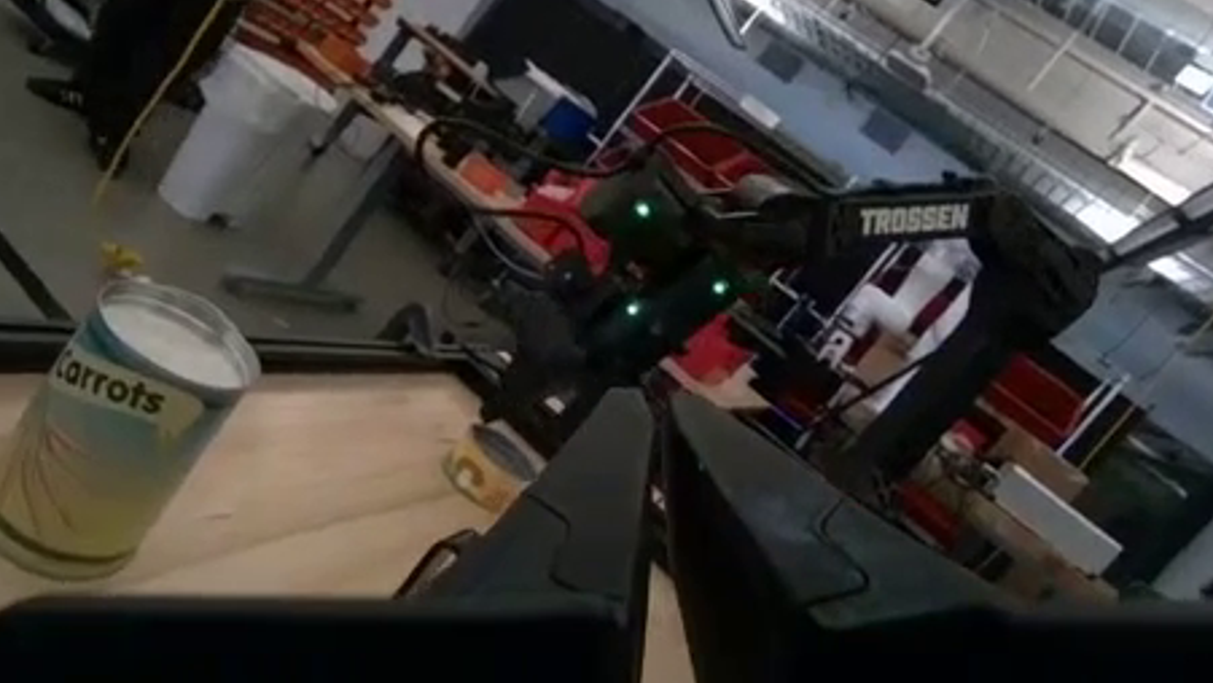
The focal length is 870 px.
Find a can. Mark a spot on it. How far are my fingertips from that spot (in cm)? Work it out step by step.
Where the fingertips would meet: pixel (667, 437), depth ≈ 11.0 cm
Can: pixel (116, 434), depth ≈ 32.2 cm
Ahead = object depth - fingertip depth = 32.2 - 11.0 = 21.2 cm
Right of the fingertips ≈ -18.5 cm
Down from the fingertips ≈ 3.6 cm
Distance = sqrt(ahead^2 + right^2 + down^2) = sqrt(21.2^2 + (-18.5)^2 + 3.6^2) = 28.4 cm
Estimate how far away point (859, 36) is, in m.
4.685
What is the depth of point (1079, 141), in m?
4.005
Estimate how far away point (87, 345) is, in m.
0.319
